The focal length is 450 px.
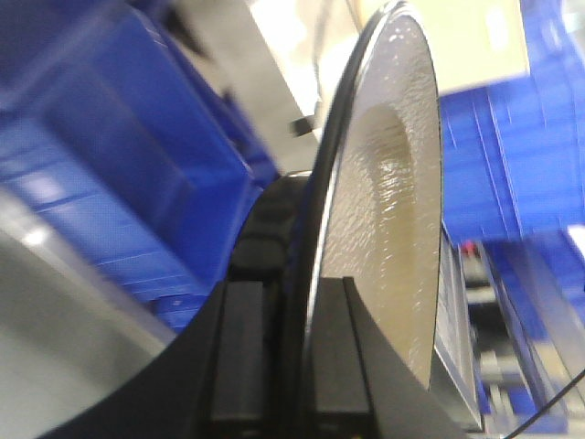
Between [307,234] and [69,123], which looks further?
[69,123]

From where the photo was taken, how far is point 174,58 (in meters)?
0.791

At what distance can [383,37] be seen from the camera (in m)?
0.148

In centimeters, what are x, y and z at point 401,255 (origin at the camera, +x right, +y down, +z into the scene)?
(6.3, 2.9, 23.5)

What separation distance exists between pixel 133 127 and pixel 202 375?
0.861 metres

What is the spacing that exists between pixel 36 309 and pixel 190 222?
58.9 cm

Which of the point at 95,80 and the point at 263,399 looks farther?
the point at 95,80

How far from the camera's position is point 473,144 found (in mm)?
944

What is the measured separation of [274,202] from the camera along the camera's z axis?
133mm

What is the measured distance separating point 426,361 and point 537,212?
0.986m

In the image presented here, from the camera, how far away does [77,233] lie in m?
0.712

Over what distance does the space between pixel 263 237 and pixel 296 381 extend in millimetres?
46

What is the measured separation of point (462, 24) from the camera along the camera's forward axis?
2.437 ft

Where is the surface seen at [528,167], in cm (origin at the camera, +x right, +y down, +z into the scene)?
(52.7, -6.9, 96.3)

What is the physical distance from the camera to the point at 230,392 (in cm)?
7.4

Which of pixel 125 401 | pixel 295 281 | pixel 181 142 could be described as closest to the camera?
pixel 125 401

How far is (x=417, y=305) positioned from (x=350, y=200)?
92 mm

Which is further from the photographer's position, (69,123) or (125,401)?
(69,123)

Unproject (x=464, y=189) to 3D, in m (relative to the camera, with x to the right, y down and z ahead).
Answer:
(0.429, -0.024, 1.055)

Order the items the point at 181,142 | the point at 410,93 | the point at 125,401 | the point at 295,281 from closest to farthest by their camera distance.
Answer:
1. the point at 125,401
2. the point at 295,281
3. the point at 410,93
4. the point at 181,142

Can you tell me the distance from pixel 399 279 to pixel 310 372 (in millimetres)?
167

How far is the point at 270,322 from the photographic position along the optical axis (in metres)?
0.093

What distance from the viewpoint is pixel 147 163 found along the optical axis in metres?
0.892
